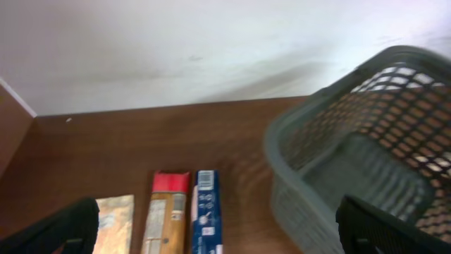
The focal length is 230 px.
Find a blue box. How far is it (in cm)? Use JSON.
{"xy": [206, 207], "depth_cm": 47.1}
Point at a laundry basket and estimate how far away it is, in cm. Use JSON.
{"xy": [359, 144], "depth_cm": 62.2}
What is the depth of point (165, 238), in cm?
47.0
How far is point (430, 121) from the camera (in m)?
0.495
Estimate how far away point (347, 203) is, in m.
0.080
